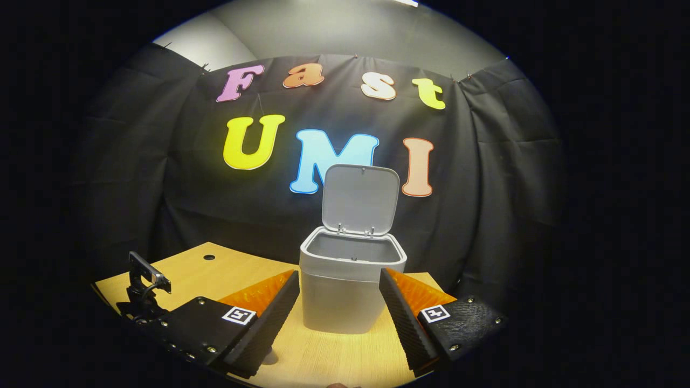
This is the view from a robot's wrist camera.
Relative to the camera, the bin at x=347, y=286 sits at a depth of 0.27 metres.
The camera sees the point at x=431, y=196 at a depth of 0.71 metres.
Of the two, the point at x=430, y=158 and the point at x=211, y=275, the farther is the point at x=430, y=158.
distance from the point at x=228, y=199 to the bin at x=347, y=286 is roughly 0.67 metres
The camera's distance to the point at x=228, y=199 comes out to 0.65 metres.
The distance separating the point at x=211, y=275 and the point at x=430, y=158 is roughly 1.06 metres.
